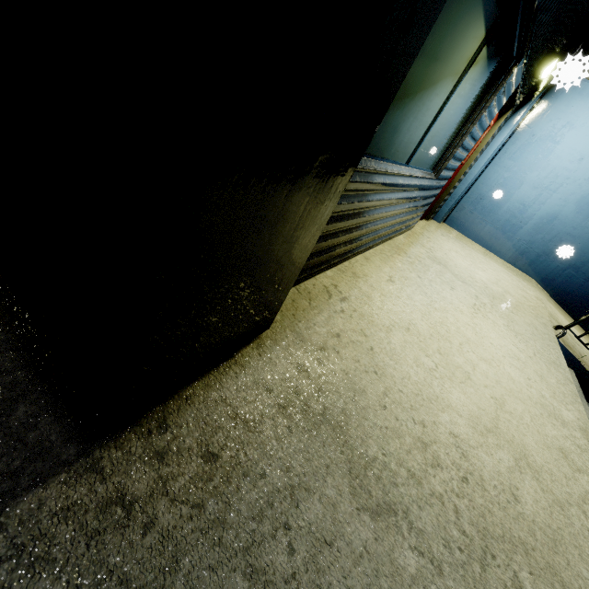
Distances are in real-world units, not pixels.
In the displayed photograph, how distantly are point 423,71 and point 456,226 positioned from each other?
6.64 metres

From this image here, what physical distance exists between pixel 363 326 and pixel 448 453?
1000 mm

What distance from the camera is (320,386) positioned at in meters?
1.70

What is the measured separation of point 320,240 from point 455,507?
1.73m

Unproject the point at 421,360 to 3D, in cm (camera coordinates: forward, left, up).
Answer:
(236, -102, -53)

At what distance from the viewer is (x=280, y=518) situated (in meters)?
1.12

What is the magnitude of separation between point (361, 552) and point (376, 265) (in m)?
2.80

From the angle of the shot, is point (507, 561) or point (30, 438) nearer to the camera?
point (30, 438)

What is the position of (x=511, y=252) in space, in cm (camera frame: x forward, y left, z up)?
(721, -531, 103)

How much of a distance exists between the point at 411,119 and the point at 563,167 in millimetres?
6356

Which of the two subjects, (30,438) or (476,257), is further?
(476,257)

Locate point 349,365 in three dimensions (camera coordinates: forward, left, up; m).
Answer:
(1.95, -0.36, -0.47)

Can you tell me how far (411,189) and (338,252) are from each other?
4.64 ft

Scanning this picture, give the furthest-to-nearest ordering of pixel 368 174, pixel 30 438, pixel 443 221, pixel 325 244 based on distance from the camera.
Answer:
pixel 443 221 → pixel 325 244 → pixel 368 174 → pixel 30 438

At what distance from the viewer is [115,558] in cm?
87

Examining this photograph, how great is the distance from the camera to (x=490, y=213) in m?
7.21

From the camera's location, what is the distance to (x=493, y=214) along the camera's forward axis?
7.18 meters

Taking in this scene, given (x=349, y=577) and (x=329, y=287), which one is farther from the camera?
(x=329, y=287)

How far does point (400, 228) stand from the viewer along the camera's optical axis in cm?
461

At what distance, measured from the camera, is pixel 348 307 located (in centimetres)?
250

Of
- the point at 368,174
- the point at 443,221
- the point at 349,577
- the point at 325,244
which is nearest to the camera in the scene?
the point at 349,577

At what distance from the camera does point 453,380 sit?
2.33 metres

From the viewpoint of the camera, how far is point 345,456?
4.72 feet
